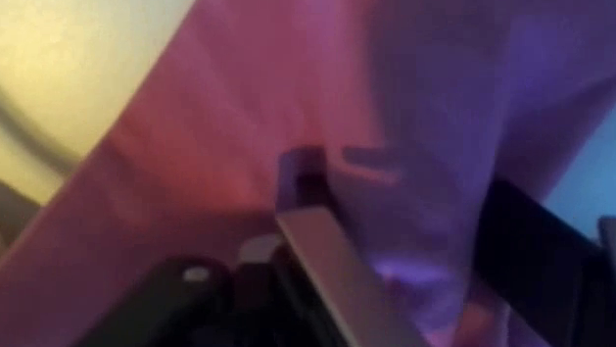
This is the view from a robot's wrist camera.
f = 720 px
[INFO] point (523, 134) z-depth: 16.0cm
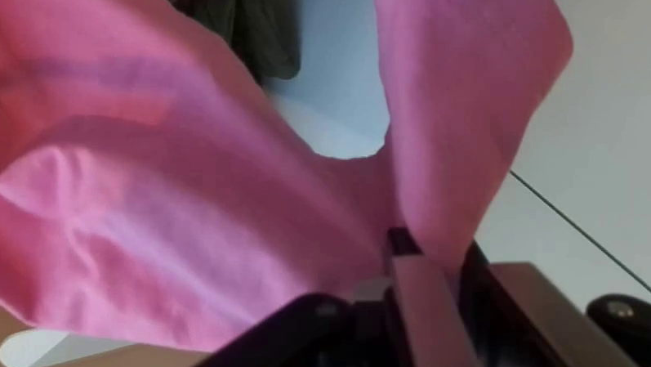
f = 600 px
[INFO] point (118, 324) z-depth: 16.4cm
